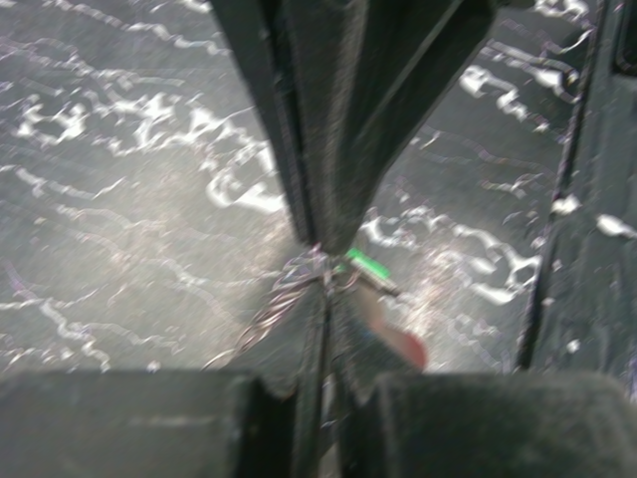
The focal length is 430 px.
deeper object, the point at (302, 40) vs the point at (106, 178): the point at (106, 178)
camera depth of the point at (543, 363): 25 cm
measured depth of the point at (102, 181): 27 cm
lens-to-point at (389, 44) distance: 10 cm
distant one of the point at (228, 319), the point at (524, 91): the point at (524, 91)
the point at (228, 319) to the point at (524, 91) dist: 27 cm
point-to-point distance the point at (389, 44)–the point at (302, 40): 3 cm
